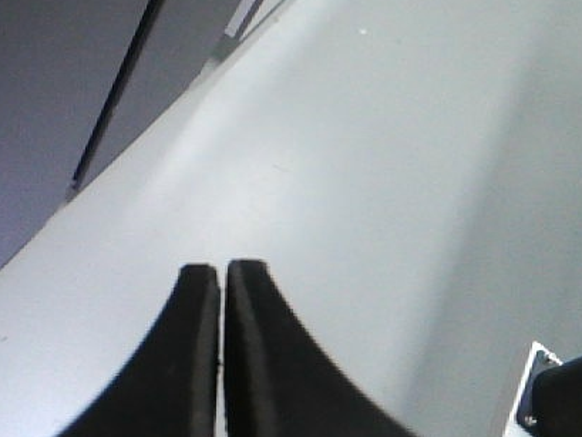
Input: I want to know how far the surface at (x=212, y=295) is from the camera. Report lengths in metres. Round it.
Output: 0.1 m
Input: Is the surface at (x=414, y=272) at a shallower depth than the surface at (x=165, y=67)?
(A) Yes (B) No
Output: (B)
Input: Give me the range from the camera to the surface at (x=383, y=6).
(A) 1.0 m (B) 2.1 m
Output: (B)
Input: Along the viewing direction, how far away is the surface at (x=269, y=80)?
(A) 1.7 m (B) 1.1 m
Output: (A)
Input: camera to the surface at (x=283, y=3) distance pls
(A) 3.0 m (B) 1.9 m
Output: (B)
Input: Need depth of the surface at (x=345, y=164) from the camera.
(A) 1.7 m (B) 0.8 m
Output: (A)
